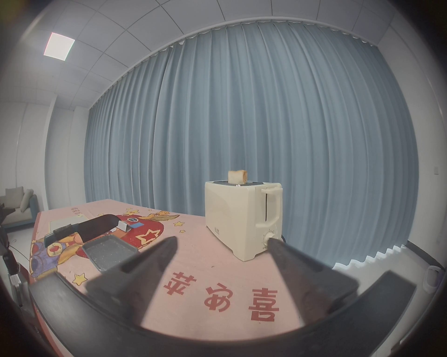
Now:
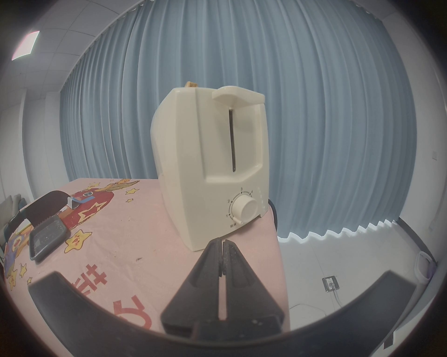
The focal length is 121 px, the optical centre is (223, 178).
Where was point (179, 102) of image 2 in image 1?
[249, 194]
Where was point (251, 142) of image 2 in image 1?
[274, 206]
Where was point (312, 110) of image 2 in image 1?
[317, 156]
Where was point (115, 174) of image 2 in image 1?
[138, 200]
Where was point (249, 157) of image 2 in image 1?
[273, 213]
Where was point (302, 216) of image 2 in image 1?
[310, 250]
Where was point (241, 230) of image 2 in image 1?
[266, 251]
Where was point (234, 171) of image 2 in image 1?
[266, 220]
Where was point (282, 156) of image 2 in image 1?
[291, 196]
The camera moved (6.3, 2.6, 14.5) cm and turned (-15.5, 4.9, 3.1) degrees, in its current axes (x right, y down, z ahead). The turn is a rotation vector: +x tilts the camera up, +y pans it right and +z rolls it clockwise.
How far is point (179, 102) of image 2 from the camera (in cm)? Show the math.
Same point in image 1: (249, 194)
Lens distortion: too large to triangulate
Depth ≈ 8.2 cm
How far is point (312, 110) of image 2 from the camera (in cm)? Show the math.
Same point in image 1: (317, 156)
Lens distortion: too large to triangulate
Depth ≈ 60.8 cm
